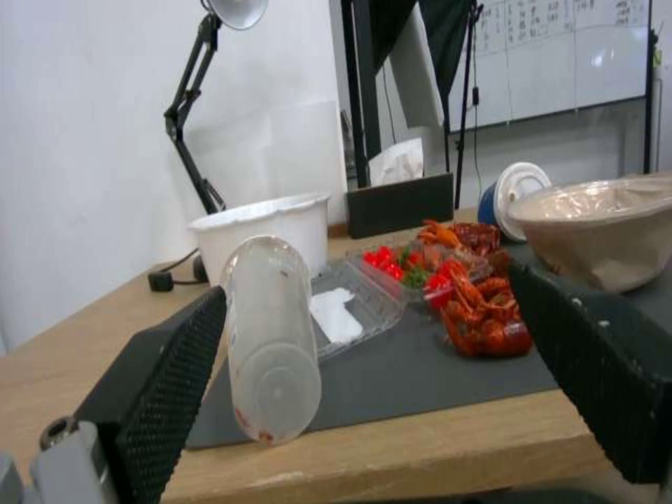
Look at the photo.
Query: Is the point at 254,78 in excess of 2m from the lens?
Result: no
